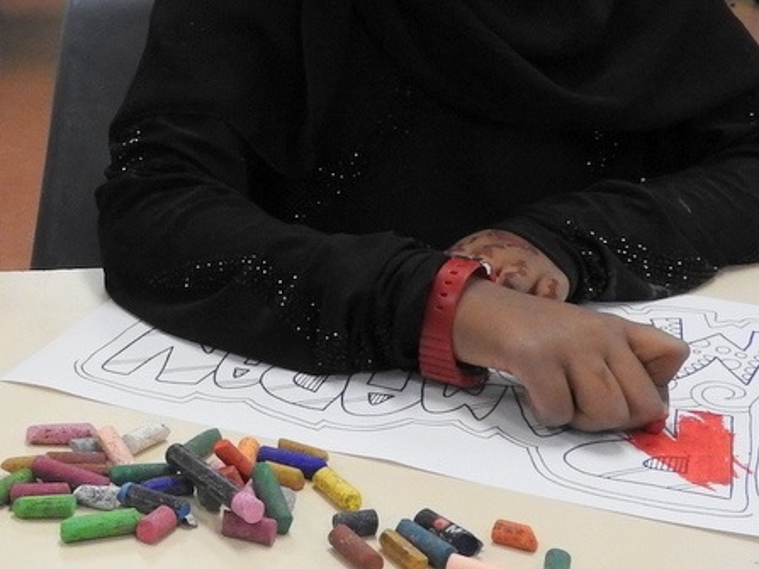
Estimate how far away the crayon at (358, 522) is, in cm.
61.6
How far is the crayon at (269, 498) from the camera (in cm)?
63.2
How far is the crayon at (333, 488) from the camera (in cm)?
64.6
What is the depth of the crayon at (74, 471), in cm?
64.9
